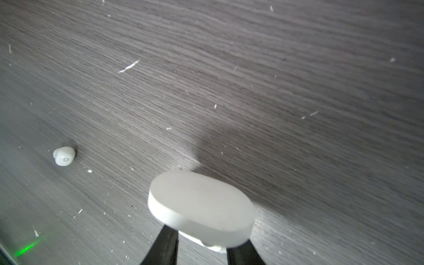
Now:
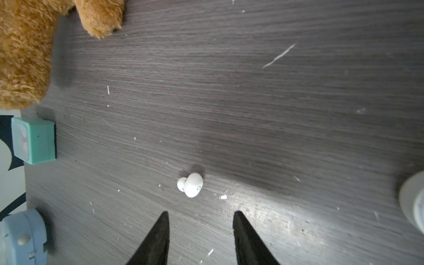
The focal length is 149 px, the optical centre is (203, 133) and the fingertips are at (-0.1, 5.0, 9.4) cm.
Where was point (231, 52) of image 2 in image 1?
[99, 50]
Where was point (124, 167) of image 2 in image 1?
[22, 127]
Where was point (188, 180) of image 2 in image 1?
[59, 151]
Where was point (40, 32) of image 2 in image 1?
out of view
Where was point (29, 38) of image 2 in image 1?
out of view
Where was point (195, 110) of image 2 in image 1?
[73, 93]
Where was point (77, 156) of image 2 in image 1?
out of view
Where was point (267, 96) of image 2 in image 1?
[119, 98]
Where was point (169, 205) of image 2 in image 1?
[55, 169]
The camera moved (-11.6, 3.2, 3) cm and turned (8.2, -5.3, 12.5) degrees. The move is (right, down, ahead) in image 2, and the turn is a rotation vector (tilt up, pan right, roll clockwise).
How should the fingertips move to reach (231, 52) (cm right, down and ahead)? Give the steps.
Same point in image 1: (99, 50)
Lens distortion: small
With the camera's turn undone = (99, 50) rotated by (-8.2, 5.3, -12.5) degrees = (112, 100)
Disparity in x = 112 - 231 = -119 px
Pixels from centre = 112 - 203 = -91 px
Depth = (focal length * move right - pixels from centre * move ahead) / disparity = (149 * (-11.6) - (-91) * 3) / (-119) = (-1728.4 - (-273)) / (-119) = -1455.4 / (-119) = 12.2 cm
Right of the camera ~ 2.4 cm
Down from the camera ~ -6.2 cm
Offset = (right, down, depth) - fingertips = (2.4, -6.2, 12.2) - (-0.1, 5.0, 9.4) = (2.5, -11.2, 2.8) cm
Would the fingertips close on that exact spot? no
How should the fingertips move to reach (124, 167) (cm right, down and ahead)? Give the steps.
Same point in image 1: (22, 127)
Lens distortion: small
With the camera's turn undone = (22, 127) rotated by (-8.2, 5.3, -12.5) degrees = (54, 183)
Disparity in x = 54 - 124 = -70 px
Pixels from centre = 54 - 203 = -149 px
Depth = (focal length * move right - pixels from centre * move ahead) / disparity = (149 * (-11.6) - (-149) * 3) / (-70) = (-1728.4 - (-447)) / (-70) = -1281.4 / (-70) = 18.3 cm
Right of the camera ~ -9.7 cm
Down from the camera ~ 3.9 cm
Offset = (right, down, depth) - fingertips = (-9.7, 3.9, 18.3) - (-0.1, 5.0, 9.4) = (-9.6, -1.1, 8.9) cm
Would the fingertips close on that exact spot? no
